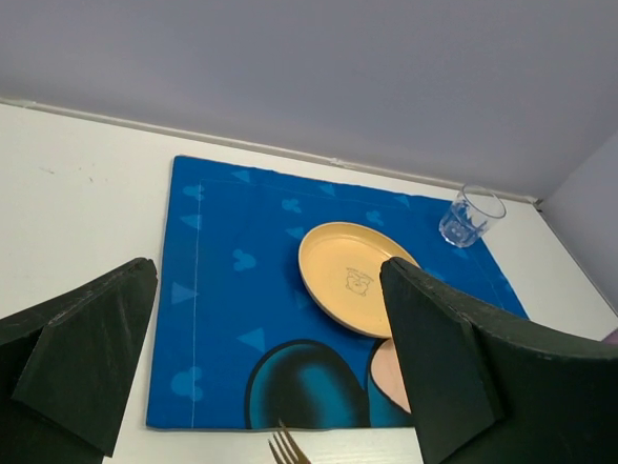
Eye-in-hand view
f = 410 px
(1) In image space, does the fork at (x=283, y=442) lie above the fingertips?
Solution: No.
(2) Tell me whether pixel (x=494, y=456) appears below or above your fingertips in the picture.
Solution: Below.
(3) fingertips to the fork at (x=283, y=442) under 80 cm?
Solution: Yes.
